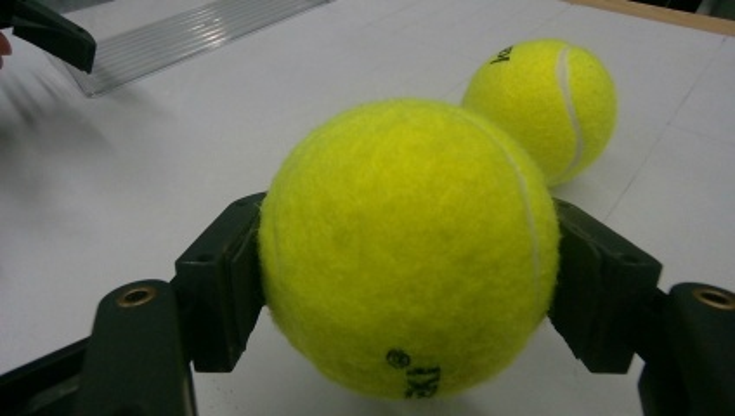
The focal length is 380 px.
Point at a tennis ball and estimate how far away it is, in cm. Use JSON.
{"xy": [409, 231], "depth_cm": 6.6}
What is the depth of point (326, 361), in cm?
7.5
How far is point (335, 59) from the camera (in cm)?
29.0
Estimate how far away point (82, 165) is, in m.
0.215
